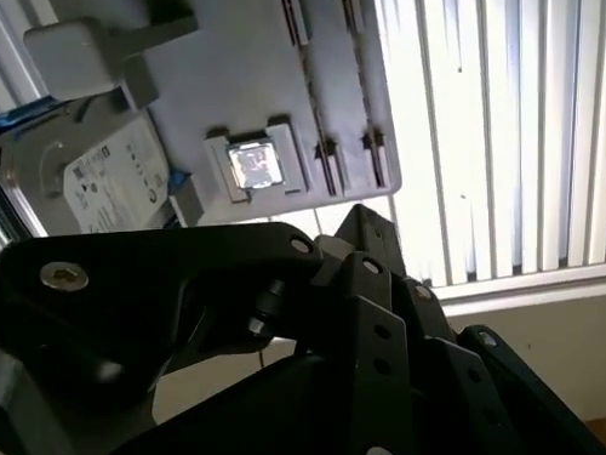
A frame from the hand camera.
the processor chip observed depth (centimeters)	35
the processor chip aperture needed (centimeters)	4
